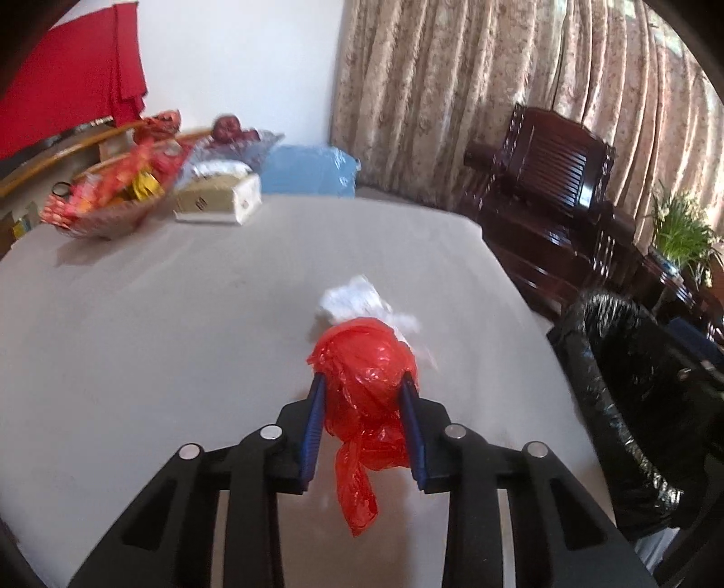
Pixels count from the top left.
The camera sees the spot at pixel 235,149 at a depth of 0.448 m.
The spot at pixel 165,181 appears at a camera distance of 0.322 m.
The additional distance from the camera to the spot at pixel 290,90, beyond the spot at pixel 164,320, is 1.366 m.
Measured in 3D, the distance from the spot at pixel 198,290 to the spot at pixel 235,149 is 0.378 m.
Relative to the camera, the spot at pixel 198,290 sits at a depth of 0.240 m.
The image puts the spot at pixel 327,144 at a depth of 2.232 m.
